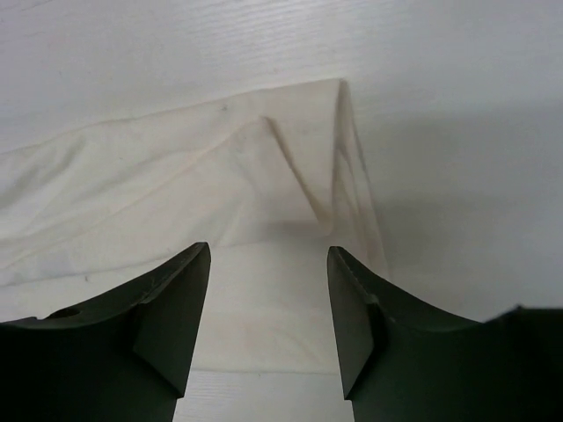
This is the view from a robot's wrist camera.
Robot, is the fabric at (255, 173) under 100 mm from your finger tips?

Yes

